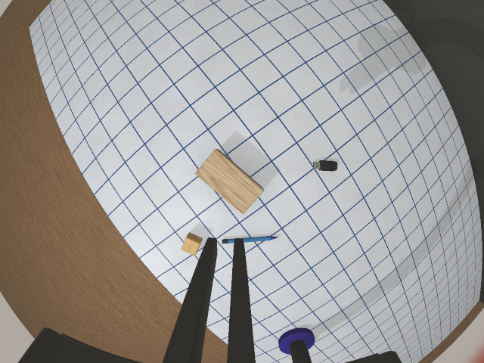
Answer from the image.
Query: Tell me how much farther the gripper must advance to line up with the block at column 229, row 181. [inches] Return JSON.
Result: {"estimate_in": 7.3}
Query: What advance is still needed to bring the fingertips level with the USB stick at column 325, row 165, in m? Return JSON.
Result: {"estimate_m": 0.218}
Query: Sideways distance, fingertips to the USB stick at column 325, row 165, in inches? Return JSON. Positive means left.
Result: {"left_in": -6.3}
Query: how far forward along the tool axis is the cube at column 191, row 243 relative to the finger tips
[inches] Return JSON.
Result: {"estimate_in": 7.2}
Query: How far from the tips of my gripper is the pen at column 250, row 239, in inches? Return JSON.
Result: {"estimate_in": 9.2}
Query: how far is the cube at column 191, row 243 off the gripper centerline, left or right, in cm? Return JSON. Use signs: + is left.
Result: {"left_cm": 7.6}
